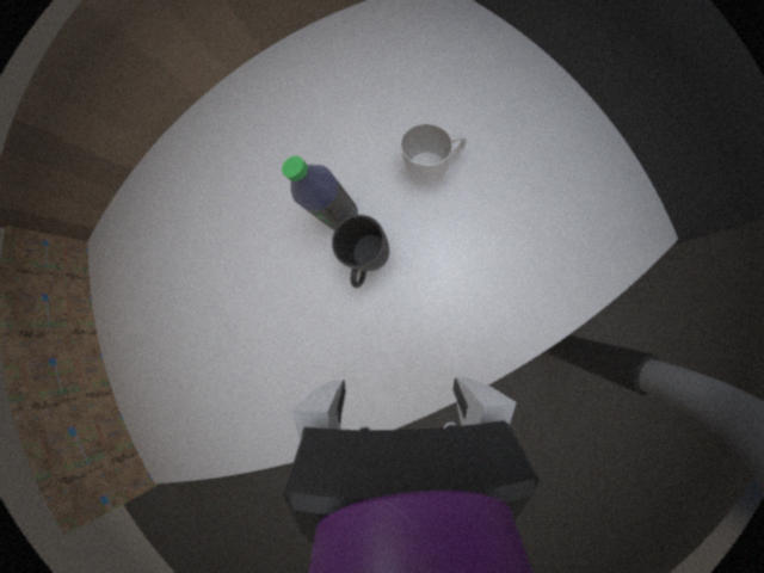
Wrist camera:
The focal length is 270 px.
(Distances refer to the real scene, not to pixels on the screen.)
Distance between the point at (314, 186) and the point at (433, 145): 0.247 m
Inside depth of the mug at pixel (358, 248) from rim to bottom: 0.089 m
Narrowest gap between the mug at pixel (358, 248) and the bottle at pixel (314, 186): 0.021 m
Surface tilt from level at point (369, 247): 0°
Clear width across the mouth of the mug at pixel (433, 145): 0.080 m
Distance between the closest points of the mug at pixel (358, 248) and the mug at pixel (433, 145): 0.109 m
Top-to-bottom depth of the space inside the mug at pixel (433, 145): 0.082 m
